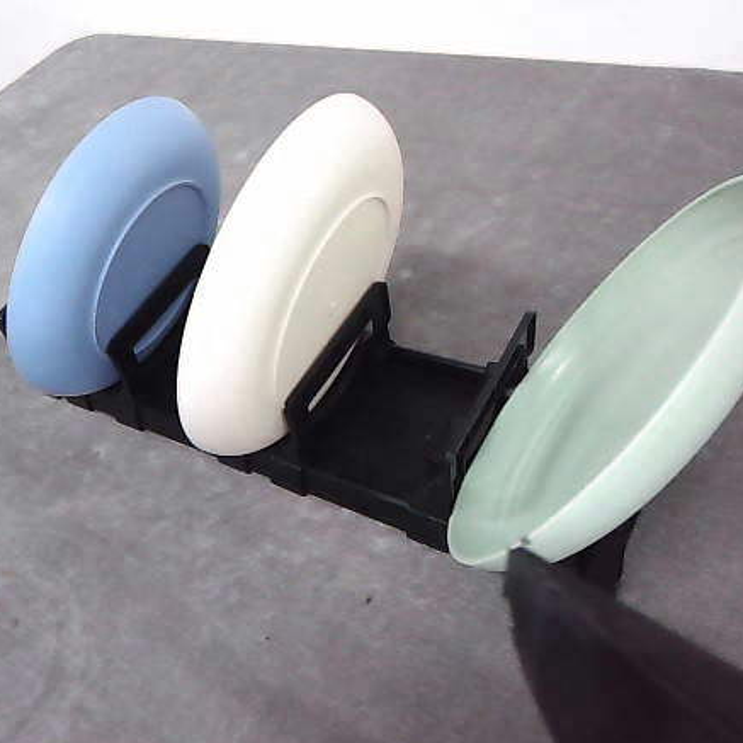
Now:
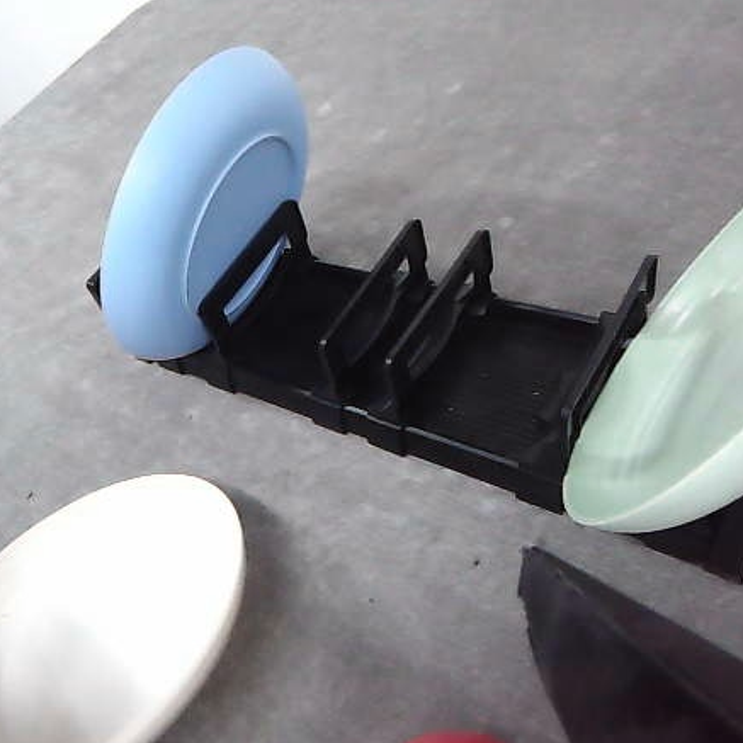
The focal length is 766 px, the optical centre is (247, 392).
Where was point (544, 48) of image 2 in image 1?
[445, 112]
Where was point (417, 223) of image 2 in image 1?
hidden
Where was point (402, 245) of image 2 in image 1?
hidden
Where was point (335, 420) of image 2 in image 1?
[240, 460]
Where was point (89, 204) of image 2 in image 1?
[3, 237]
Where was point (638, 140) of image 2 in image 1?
[526, 202]
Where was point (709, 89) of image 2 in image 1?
[591, 158]
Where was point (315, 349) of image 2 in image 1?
hidden
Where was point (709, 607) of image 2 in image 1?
hidden
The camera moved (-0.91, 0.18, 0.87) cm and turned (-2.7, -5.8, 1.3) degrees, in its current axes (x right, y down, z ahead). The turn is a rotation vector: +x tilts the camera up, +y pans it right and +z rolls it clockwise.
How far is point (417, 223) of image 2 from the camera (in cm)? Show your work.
Match in image 1: hidden, so can't triangulate
Depth ≈ 45.5 cm
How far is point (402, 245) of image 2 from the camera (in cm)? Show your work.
Match in image 1: hidden, so can't triangulate
Depth ≈ 45.3 cm
